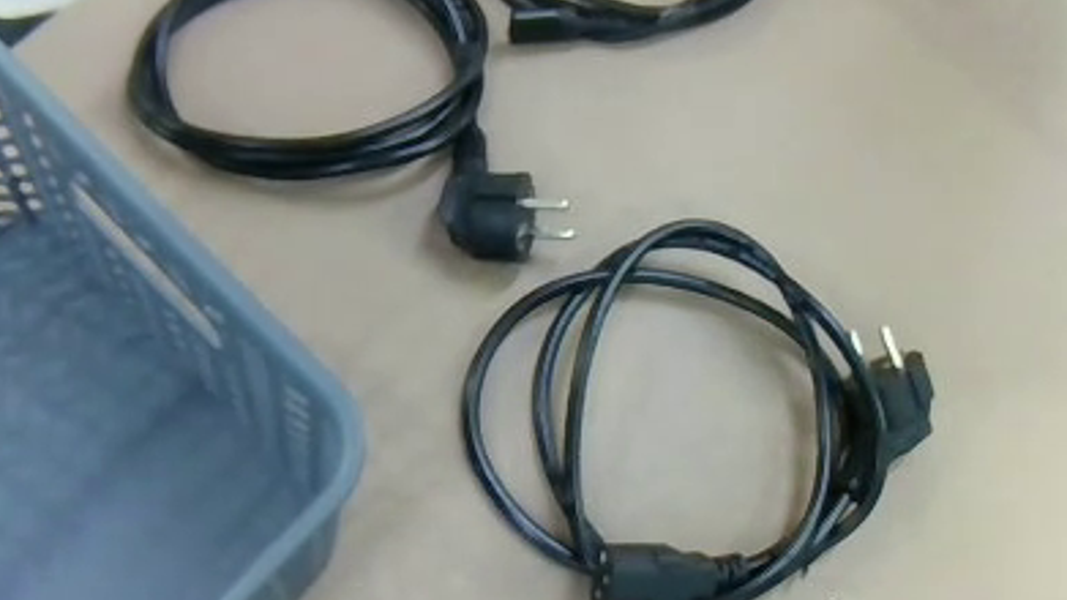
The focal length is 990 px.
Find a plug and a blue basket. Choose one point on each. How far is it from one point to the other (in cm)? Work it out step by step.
Plug: at (489, 208), depth ≈ 38.5 cm
Blue basket: at (17, 459), depth ≈ 34.7 cm
Difference across the image ≈ 20.9 cm
Depth difference = 38.5 - 34.7 = 3.8 cm
Straight-line distance = √(difference across the image² + depth difference²) = √(20.9² + 3.8²) = 21.2 cm
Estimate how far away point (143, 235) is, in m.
0.28
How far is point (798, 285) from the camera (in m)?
0.40
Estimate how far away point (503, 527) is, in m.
0.38
